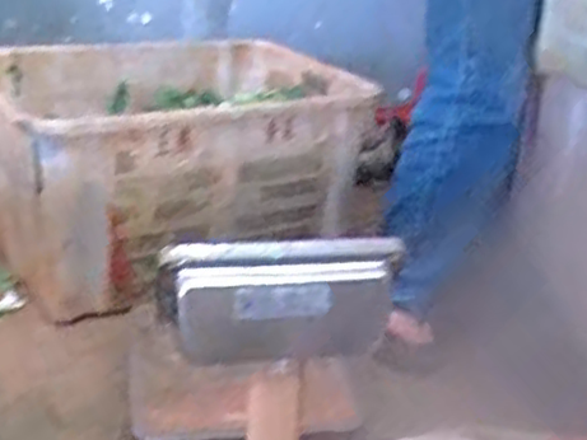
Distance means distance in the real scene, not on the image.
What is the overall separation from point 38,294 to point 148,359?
0.323 m

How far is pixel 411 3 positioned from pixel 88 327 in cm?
116.4

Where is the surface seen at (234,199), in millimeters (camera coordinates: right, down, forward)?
(-101, -36, 1440)

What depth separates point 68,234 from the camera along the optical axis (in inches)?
49.48

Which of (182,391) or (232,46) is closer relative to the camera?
(182,391)

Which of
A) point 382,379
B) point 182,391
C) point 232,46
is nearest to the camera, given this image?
point 182,391

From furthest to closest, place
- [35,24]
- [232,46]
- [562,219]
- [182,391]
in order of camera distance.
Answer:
[35,24], [232,46], [562,219], [182,391]

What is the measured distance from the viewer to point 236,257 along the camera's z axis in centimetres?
77.8

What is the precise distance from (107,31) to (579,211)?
1.305 meters

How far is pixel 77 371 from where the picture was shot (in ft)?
3.956

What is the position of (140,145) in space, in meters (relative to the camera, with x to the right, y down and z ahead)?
(-0.229, -0.112, 1.261)

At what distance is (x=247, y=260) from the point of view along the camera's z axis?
30.72 inches

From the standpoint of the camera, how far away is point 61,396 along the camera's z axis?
1199mm

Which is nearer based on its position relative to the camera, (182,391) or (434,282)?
(182,391)

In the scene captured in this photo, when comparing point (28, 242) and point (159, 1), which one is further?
point (159, 1)

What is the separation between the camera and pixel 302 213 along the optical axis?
4.996 feet

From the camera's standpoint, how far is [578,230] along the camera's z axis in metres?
1.223

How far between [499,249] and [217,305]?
668 mm

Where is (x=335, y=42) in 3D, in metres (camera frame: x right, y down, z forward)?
(0.109, -0.459, 2.158)

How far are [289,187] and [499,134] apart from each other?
401 mm

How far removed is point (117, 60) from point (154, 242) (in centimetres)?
44.5

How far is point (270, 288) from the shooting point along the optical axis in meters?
0.781

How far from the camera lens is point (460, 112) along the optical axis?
1255 mm
